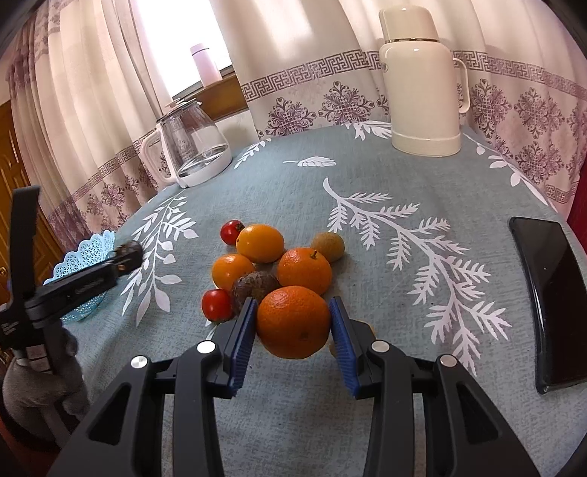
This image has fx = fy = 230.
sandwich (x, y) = no sandwich in view
estimated depth of the orange @ (294,321) (cm) = 10
